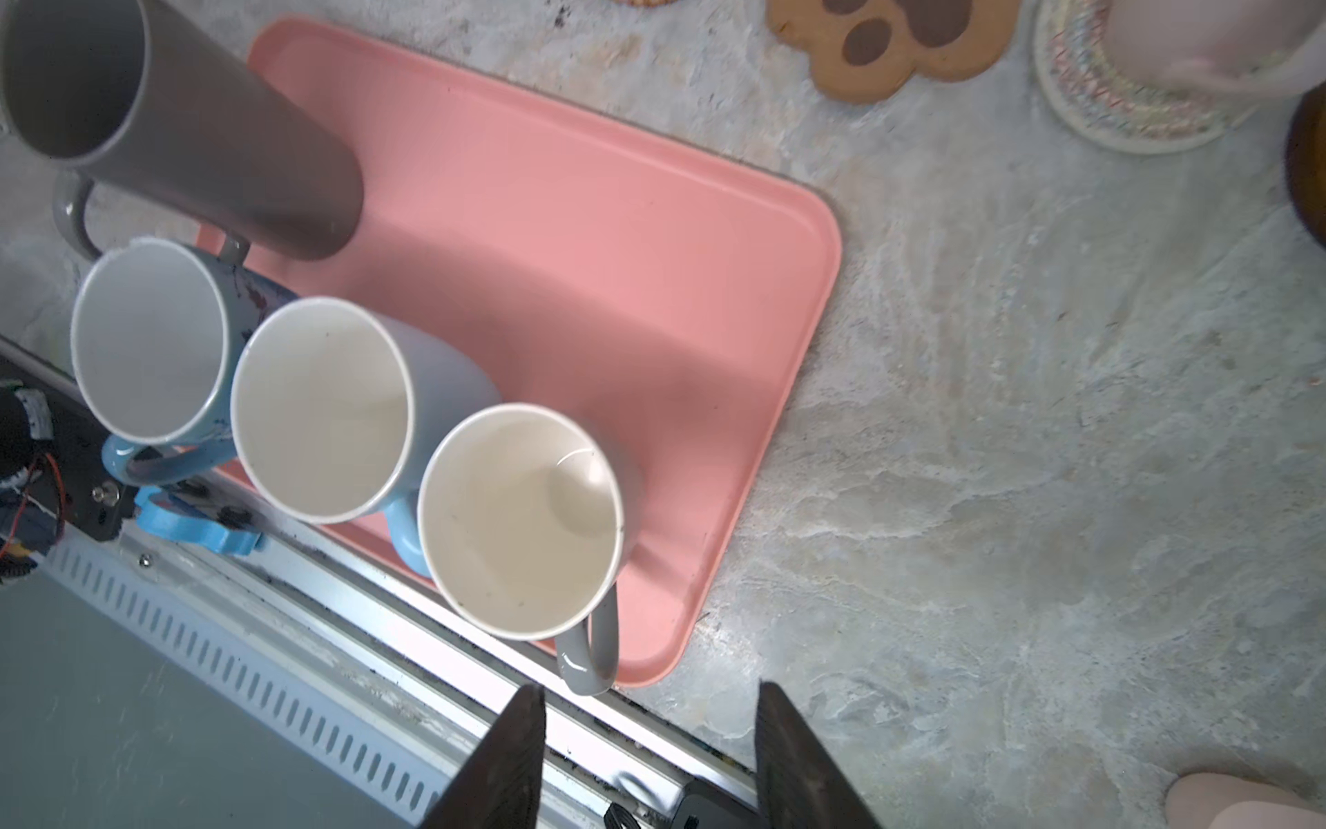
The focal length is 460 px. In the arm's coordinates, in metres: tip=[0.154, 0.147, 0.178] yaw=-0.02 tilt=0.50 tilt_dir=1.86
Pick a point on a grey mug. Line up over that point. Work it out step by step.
Grey mug: pixel (145, 110)
Spot straight below the gripper: (695, 538)
Offset right in the image ≈ -0.216 m
Offset up in the image ≈ 0.175 m
Image right, in the arm's axes = (cos(yaw), sin(yaw)) = (cos(-0.02), sin(-0.02)) = (1.000, -0.020)
Image up, in the arm's axes = (-sin(yaw), cos(yaw)) = (0.020, 1.000)
Move = offset right * image right + offset up * image up = -0.216 * (1.000, -0.020) + 0.175 * (0.020, 1.000) = (-0.212, 0.179) m
Goal = tip + move = (0.154, 0.147) + (-0.212, 0.179) = (-0.058, 0.326) m
Distance to move = sqrt((-0.212)^2 + 0.179^2) = 0.277 m
Lined up before moving (within 0.02 m)? 0.277 >= 0.02, so no
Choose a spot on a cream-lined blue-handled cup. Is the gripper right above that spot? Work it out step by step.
Cream-lined blue-handled cup: pixel (173, 309)
Spot straight below the gripper: (695, 538)
Offset right in the image ≈ -0.242 m
Offset up in the image ≈ 0.108 m
Image right, in the arm's axes = (cos(yaw), sin(yaw)) = (cos(-0.02), sin(-0.02)) = (1.000, -0.020)
Image up, in the arm's axes = (-sin(yaw), cos(yaw)) = (0.020, 1.000)
Move = offset right * image right + offset up * image up = -0.242 * (1.000, -0.020) + 0.108 * (0.020, 1.000) = (-0.240, 0.113) m
Goal = tip + move = (0.154, 0.147) + (-0.240, 0.113) = (-0.086, 0.260) m
Distance to move = sqrt((-0.240)^2 + 0.113^2) = 0.265 m
Lined up (within 0.02 m)? 0.265 >= 0.02, so no
